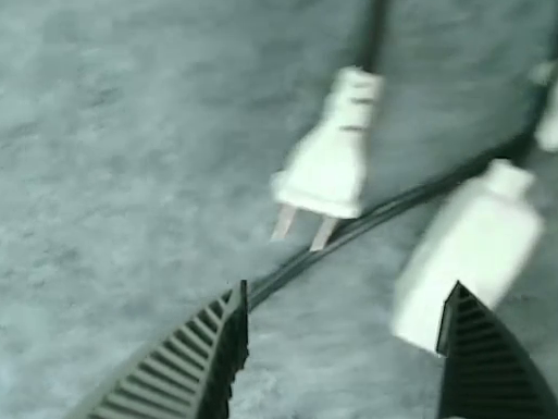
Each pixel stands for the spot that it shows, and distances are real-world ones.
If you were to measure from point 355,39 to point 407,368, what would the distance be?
0.124 m

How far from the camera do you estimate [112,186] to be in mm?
147

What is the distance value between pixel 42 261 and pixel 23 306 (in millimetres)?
20

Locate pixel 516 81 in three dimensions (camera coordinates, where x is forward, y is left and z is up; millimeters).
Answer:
(137, -67, 36)

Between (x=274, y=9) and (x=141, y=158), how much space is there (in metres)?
0.055

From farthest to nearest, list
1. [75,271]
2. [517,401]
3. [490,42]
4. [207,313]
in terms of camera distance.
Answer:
[75,271] > [490,42] > [207,313] > [517,401]

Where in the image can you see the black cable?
[391, 209]

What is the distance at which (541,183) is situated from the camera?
152 mm

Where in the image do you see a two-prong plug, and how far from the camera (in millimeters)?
[326, 164], 137 millimeters

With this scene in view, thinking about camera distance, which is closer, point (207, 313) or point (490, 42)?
point (207, 313)

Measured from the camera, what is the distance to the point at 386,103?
0.457ft

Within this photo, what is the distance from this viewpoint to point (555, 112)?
136 mm

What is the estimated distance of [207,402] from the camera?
0.088 metres

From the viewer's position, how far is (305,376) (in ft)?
0.612

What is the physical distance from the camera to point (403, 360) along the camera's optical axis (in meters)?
0.185

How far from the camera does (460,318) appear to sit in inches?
4.15

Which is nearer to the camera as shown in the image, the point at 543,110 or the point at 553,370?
the point at 543,110

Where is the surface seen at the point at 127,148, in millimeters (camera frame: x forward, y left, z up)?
(142, 43, 17)

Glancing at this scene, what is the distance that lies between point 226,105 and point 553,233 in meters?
0.115
